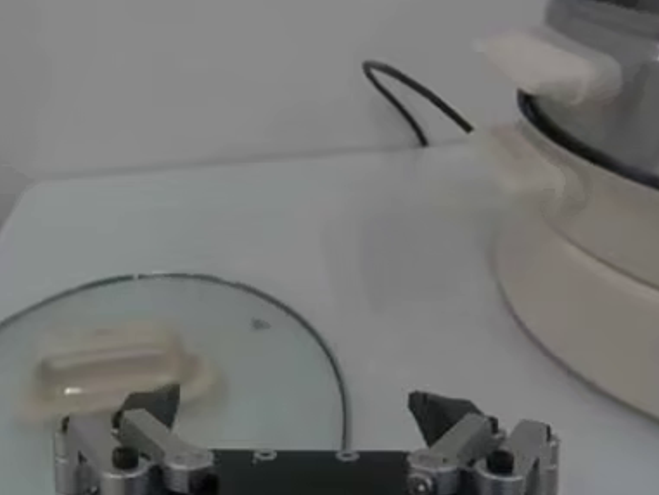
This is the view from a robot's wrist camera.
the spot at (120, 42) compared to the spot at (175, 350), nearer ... spot at (175, 350)
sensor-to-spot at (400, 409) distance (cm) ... 36
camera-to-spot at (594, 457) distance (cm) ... 34
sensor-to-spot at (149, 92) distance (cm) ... 58
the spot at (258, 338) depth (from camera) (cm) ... 40
